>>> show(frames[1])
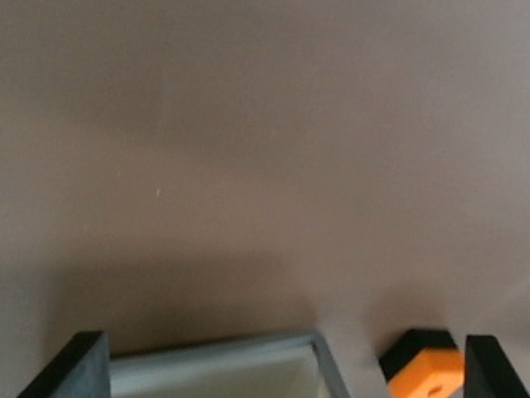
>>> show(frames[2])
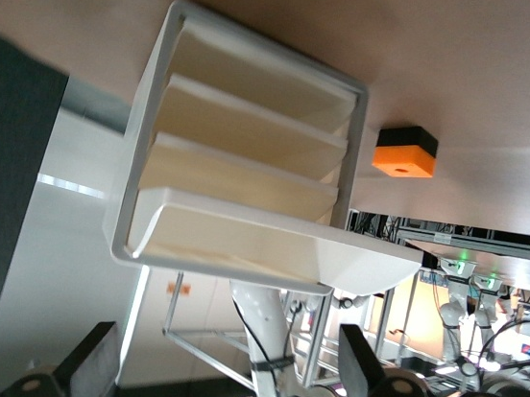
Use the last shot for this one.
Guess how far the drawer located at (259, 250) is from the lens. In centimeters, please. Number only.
45.4
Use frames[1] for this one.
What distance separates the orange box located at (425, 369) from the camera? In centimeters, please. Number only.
72.1
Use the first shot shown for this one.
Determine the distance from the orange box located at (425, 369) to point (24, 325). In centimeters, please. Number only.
44.4
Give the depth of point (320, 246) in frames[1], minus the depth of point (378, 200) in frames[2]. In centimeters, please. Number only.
-69.2
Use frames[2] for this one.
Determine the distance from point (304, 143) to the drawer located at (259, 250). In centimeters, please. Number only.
16.2
